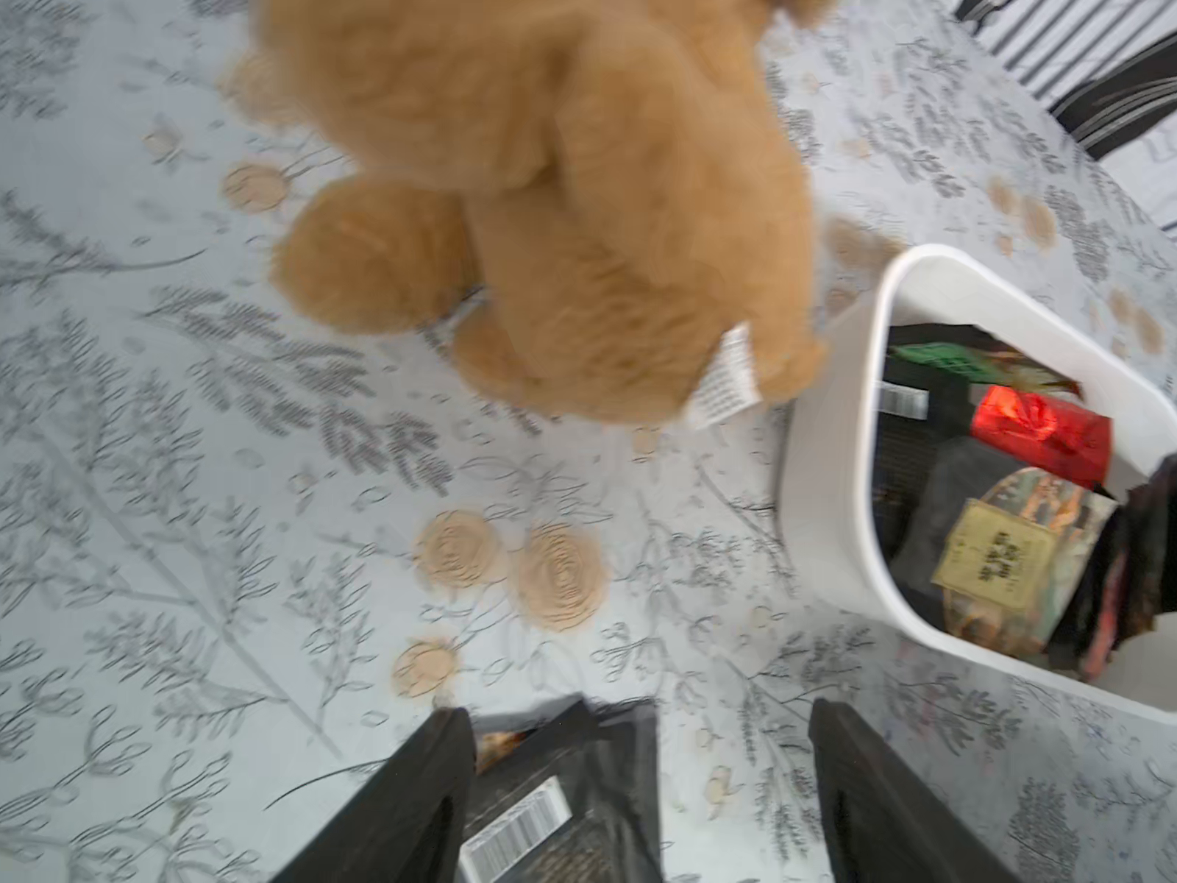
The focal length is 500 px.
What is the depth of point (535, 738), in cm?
17.5
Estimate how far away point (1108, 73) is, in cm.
38.4
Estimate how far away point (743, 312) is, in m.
0.130
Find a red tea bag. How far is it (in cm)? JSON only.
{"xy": [1039, 427], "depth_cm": 25.4}
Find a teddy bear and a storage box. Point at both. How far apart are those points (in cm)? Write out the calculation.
Teddy bear: pixel (568, 190), depth: about 11.0 cm
Storage box: pixel (827, 491), depth: about 19.6 cm
Gap across the image: about 11.5 cm
Depth gap = 19.6 - 11.0 = 8.6 cm
Distance = sqrt(gap across the image^2 + depth gap^2) = sqrt(11.5^2 + 8.6^2) = 14.4 cm
